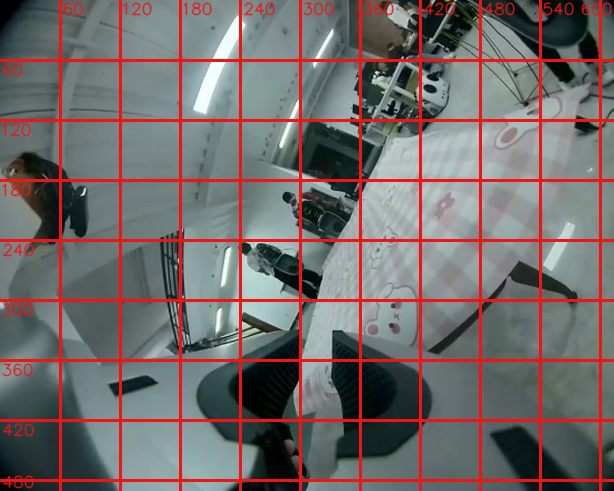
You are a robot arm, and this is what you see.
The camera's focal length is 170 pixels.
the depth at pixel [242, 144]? ~2.91m
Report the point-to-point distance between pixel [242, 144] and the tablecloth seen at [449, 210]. ~3.64m
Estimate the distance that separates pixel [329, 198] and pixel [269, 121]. ~2.21m
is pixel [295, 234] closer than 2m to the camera No
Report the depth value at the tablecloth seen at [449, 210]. ~0.15m
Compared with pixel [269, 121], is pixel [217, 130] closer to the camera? Yes
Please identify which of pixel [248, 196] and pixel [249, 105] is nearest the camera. Pixel [249, 105]
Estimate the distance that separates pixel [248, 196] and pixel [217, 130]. ~1.62m
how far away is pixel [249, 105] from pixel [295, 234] ~2.65m
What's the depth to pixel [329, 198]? ~3.21m
